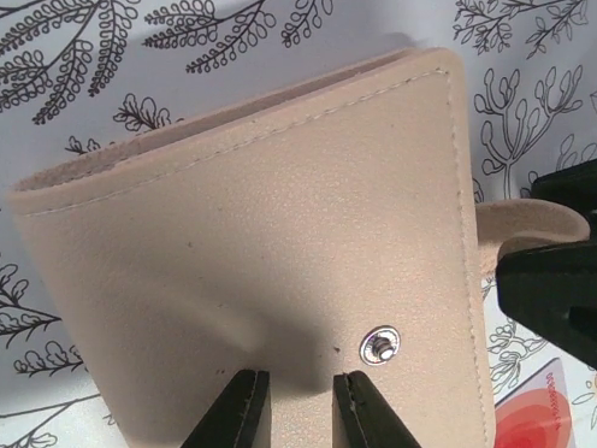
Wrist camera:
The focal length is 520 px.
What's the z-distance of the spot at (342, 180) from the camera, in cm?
About 9 centimetres
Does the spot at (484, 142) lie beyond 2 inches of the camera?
Yes
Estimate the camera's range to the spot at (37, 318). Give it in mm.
About 89 millimetres
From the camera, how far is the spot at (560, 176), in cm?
About 13 centimetres
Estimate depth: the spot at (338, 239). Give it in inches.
About 4 inches
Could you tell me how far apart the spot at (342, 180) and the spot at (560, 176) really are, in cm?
About 7 centimetres
